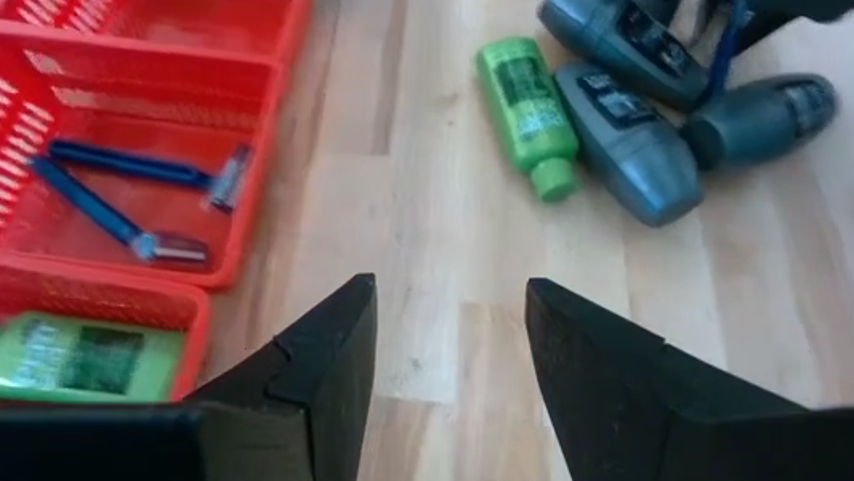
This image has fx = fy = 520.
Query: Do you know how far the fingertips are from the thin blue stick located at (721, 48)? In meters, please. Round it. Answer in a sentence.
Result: The fingertips are 0.29 meters from the thin blue stick located at (721, 48).
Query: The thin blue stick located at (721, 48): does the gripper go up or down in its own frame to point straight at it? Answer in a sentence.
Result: In the gripper's frame, the vertical direction toward the thin blue stick located at (721, 48) is up.
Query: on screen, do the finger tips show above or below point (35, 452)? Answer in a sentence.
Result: The finger tips appear above point (35, 452) in the camera image.
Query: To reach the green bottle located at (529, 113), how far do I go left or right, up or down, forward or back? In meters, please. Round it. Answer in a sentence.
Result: You'd move 0.06 meters right, 0.01 meters up and 0.18 meters forward.
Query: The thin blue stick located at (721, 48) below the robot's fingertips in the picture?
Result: No.
